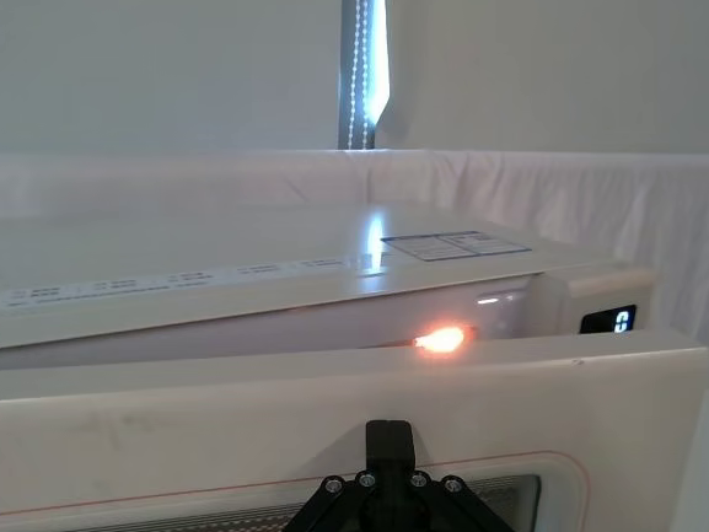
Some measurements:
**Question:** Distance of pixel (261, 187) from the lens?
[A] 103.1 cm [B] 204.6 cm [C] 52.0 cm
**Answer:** C

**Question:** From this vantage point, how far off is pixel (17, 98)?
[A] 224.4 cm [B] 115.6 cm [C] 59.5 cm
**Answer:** C

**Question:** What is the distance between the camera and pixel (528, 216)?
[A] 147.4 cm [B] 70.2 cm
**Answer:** B

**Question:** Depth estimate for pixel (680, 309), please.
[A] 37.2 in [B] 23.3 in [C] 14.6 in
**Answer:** A

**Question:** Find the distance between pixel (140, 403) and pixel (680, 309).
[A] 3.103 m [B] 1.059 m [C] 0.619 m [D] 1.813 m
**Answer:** B

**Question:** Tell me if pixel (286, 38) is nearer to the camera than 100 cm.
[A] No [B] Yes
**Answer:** B

